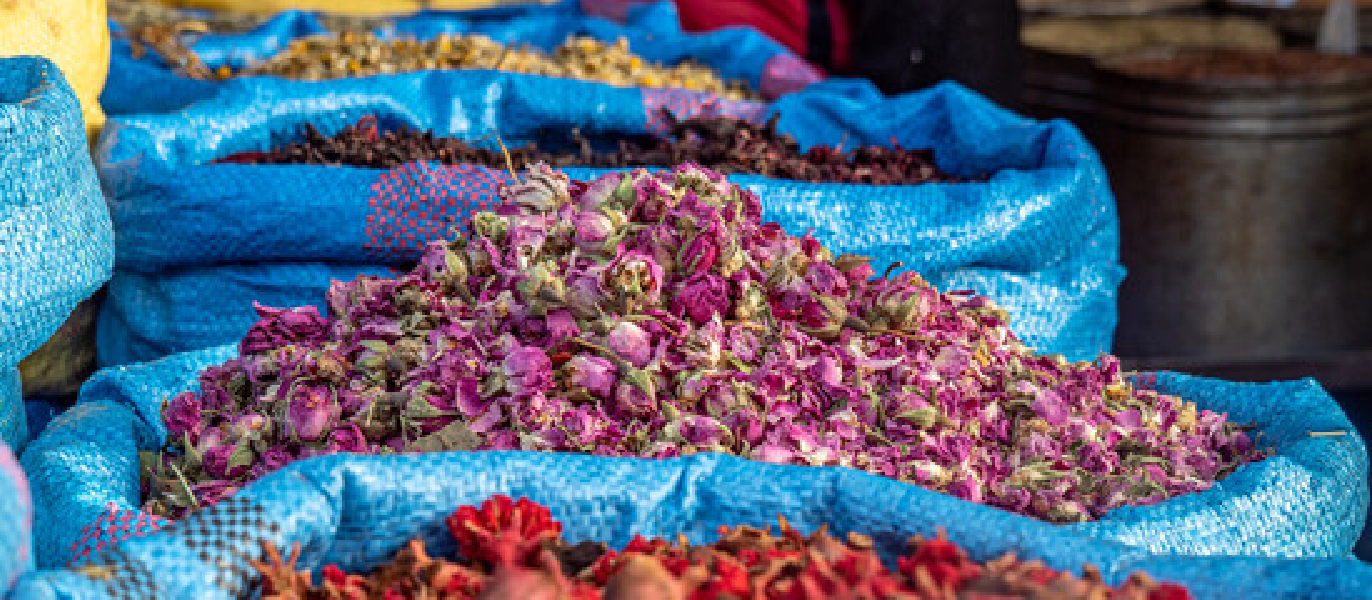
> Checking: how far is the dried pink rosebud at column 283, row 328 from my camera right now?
around 88.0 centimetres
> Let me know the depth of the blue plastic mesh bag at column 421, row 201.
around 101.7 centimetres
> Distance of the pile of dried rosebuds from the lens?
around 82.4 centimetres
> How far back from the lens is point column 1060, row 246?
around 108.3 centimetres
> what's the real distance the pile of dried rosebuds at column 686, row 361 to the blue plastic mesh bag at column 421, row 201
around 24.1 centimetres
